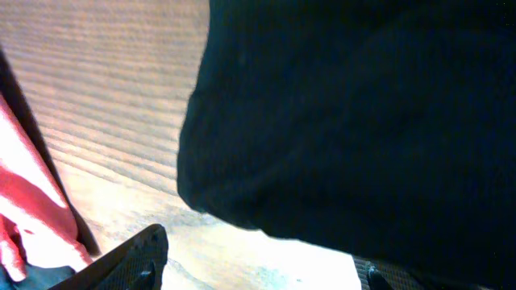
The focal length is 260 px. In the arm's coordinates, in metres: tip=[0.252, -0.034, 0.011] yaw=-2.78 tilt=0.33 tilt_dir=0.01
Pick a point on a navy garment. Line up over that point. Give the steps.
Navy garment: at (348, 140)
Spot straight below the gripper: (271, 209)
Offset right in the picture ~ 0.028 m
Offset up in the picture ~ 0.033 m
Picture right, in the arm's axes = (cos(yaw), sin(yaw)) = (cos(-2.78), sin(-2.78)) = (-0.935, -0.354)
Picture up, in the arm's axes = (-sin(yaw), cos(yaw)) = (0.354, -0.935)
Move = offset right * picture right + offset up * picture up = 0.028 * (-0.935, -0.354) + 0.033 * (0.354, -0.935) = (-0.014, -0.041) m
Goal = tip + move = (0.252, -0.034) + (-0.014, -0.041) = (0.238, -0.075) m
Length of the move = sqrt((-0.014)**2 + (-0.041)**2) = 0.043 m
Lined up to begin with (within 0.02 m)? 0.043 >= 0.02, so no
